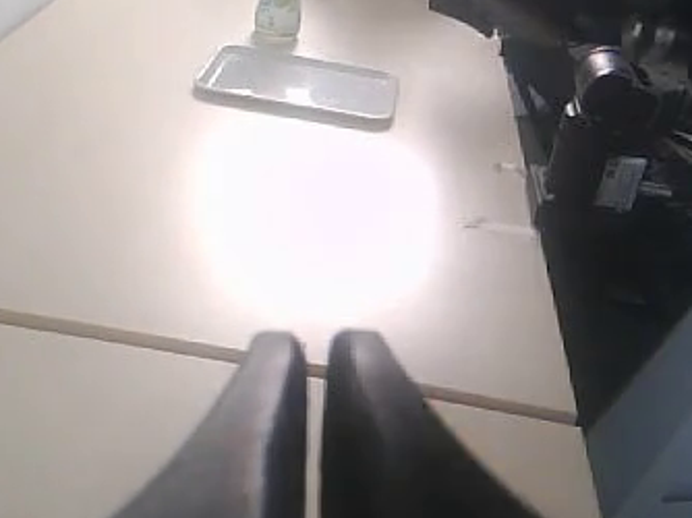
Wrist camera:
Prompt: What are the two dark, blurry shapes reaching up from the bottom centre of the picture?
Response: The gripper's fingers

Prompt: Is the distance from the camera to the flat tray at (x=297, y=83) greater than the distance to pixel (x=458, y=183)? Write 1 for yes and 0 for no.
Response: 1

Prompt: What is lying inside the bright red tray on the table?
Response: The tray isn't red; it's pale grey-white and looks empty.

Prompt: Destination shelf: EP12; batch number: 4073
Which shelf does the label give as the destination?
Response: EP12

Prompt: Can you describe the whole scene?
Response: A pale tabletop with a seam across it is seen from above, with a bright patch of light near the middle. A shallow rectangular tray lies towards the top, with a partly visible container behind it. Dark mechanical equipment is beyond the table's right edge, and two blurry gripper fingers point in from the bottom.

